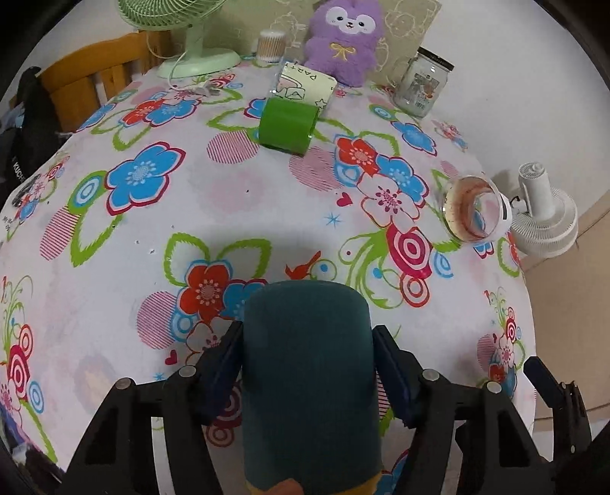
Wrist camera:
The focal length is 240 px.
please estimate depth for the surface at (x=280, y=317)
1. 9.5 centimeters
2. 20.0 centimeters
1. 9.5 centimeters
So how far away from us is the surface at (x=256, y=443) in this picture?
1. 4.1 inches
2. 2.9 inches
2. 2.9 inches
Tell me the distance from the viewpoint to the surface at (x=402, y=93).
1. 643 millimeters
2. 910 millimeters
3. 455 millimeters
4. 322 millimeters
4. 322 millimeters
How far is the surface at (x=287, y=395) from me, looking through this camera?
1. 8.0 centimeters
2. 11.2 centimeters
1. 8.0 centimeters
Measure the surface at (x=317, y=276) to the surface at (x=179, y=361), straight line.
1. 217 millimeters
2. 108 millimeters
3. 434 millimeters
2. 108 millimeters
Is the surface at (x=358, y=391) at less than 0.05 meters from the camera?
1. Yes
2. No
2. No
